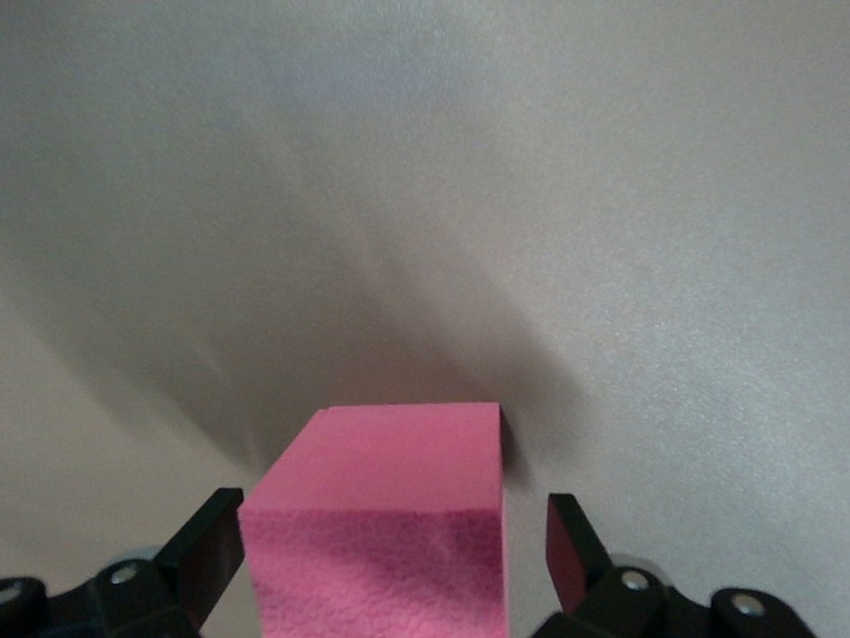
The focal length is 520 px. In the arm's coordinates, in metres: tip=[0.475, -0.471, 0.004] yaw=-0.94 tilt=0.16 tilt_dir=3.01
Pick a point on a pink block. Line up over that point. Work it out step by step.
Pink block: pixel (387, 532)
Spot straight below the gripper: (402, 500)
Offset right in the image: about 0.008 m (as if seen from straight overhead; perspective puts the point's pixel left of the landing spot)
Offset up in the image: about 0.028 m (as if seen from straight overhead; perspective puts the point's pixel below the landing spot)
Image right, in the arm's axes = (cos(yaw), sin(yaw)) = (cos(-0.94), sin(-0.94)) = (0.590, -0.808)
Image up, in the arm's axes = (-sin(yaw), cos(yaw)) = (0.808, 0.590)
Move = offset right * image right + offset up * image up = 0.008 * (0.590, -0.808) + 0.028 * (0.808, 0.590) = (0.027, 0.010) m
New position = tip + move = (0.475, -0.471) + (0.027, 0.010) = (0.502, -0.461) m
Length of the move = sqrt(0.027^2 + 0.010^2) = 0.029 m
Lined up to begin with (within 0.02 m)? 0.029 >= 0.02, so no
